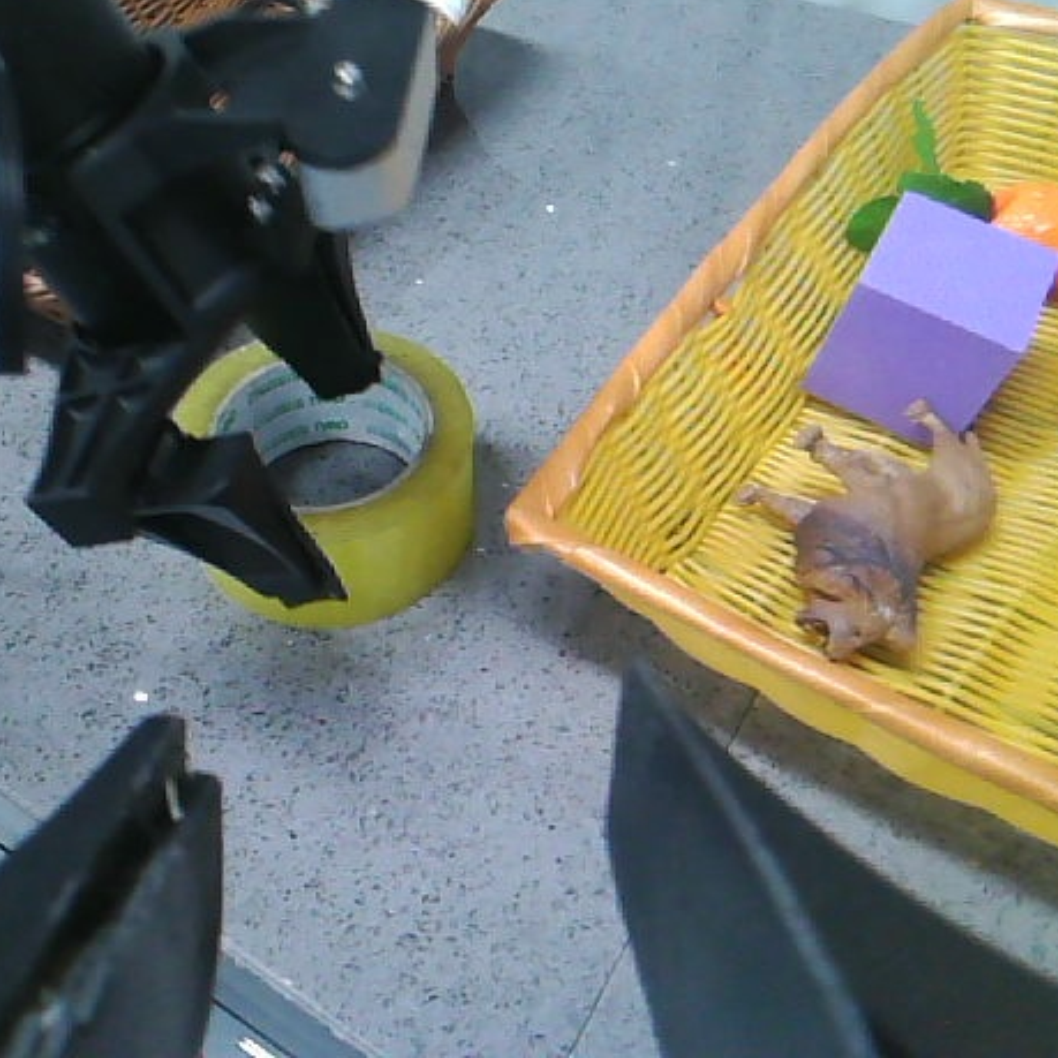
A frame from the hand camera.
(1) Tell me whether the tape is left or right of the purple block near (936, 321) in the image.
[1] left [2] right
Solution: [1]
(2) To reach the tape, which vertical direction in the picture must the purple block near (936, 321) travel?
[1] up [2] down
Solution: [2]
